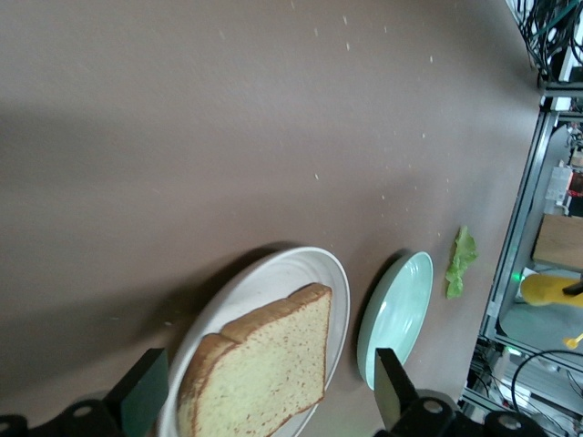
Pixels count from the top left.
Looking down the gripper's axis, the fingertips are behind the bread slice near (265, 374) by 9.9 cm.
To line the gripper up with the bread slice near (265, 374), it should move 1.2 cm to the left and 6.3 cm down.
